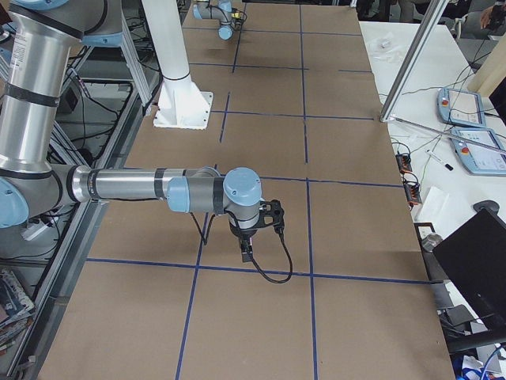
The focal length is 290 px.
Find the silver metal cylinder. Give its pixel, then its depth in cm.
(428, 243), 108.0 cm
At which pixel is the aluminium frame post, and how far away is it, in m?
(433, 13), 1.015 m
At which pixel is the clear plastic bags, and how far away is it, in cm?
(384, 50), 195.3 cm
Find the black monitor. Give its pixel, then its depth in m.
(474, 254), 0.823 m
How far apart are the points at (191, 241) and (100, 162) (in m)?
1.52
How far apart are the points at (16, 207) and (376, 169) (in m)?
1.23
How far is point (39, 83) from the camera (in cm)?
55.2
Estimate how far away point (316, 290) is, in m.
0.98
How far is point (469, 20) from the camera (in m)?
2.58
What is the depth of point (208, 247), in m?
1.06
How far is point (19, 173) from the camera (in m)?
0.57
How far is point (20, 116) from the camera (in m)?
0.55
